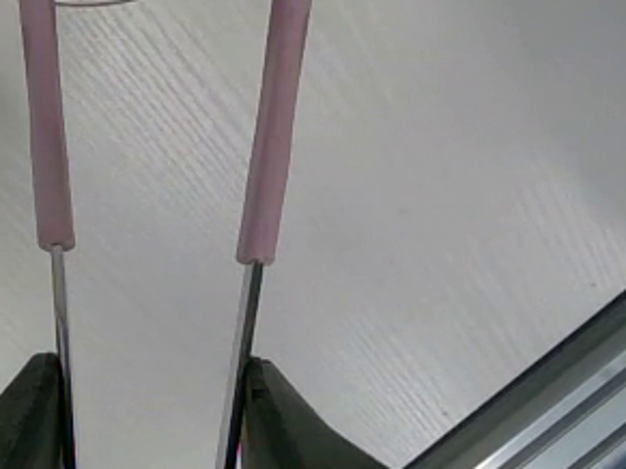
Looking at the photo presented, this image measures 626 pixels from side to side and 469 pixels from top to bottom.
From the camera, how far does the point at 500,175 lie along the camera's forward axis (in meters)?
0.325

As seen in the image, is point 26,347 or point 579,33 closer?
point 26,347

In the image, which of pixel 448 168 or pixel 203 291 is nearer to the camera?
pixel 203 291

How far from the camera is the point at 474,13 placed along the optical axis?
0.294m

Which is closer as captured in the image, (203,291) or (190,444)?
(203,291)

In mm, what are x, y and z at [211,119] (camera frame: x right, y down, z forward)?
(-33, -37, 269)

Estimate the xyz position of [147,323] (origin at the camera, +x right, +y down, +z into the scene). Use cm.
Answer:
(-5.8, 3.1, 28.6)

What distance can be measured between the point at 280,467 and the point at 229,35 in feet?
0.608

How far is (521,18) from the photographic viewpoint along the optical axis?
0.303m

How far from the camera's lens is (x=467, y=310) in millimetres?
344

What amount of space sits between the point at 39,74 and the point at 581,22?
237 millimetres

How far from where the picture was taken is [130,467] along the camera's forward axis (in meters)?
0.306

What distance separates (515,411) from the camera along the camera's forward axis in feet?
1.238

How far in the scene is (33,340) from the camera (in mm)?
270

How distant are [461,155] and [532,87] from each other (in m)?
0.034

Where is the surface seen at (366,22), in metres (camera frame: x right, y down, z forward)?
(0.016, -0.068, 0.279)

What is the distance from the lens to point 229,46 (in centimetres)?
26.2

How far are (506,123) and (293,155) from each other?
82mm

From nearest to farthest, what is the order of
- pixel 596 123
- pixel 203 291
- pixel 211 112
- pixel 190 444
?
pixel 211 112 → pixel 203 291 → pixel 190 444 → pixel 596 123

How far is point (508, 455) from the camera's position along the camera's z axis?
15.17 inches

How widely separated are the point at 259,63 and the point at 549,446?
23.1 cm

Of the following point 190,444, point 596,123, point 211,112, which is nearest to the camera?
point 211,112

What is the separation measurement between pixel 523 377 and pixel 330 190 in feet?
0.443
